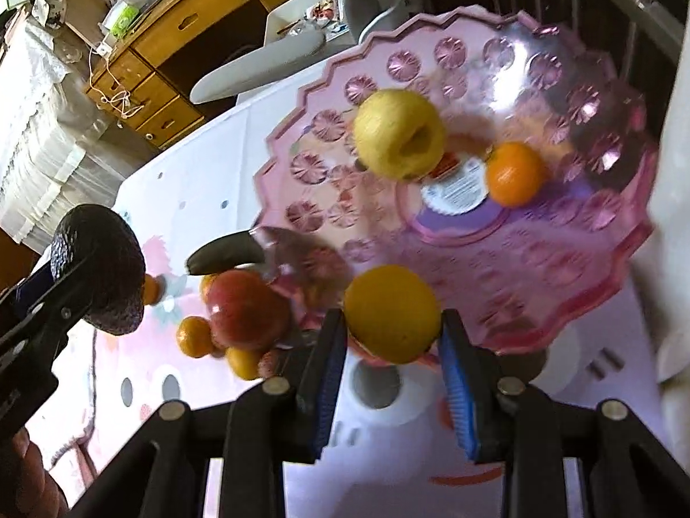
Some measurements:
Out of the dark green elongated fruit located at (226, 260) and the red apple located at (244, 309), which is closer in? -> red apple
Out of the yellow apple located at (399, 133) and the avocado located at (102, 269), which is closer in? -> avocado
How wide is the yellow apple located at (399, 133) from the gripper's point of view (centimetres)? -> 6.9
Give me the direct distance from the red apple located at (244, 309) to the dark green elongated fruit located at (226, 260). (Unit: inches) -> 2.7
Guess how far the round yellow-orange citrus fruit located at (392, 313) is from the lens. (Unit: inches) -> 4.2
